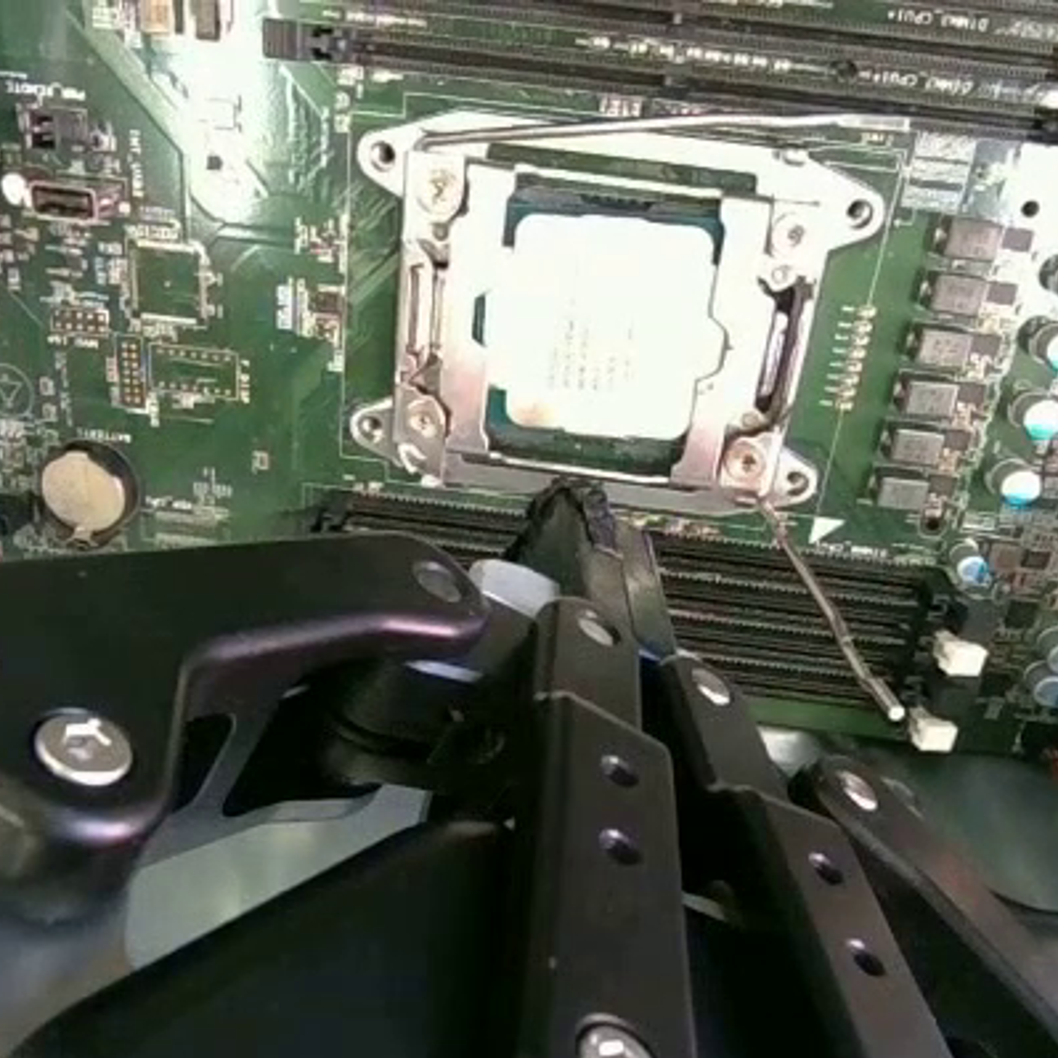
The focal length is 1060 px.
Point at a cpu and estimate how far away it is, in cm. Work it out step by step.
Position in the image: (613, 332)
Edge pixels: (484, 316), (722, 338)
Size in the image = √((722 - 484)² + (338 - 316)²) = 239 px
Real size ≈ 4.8 cm
Distance = focal length · real size / size in the image = 1060 · 4.8 / 239 = 21.3 cm
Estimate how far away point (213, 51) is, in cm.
20.3
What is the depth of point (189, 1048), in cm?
6.2
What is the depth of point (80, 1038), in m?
0.06
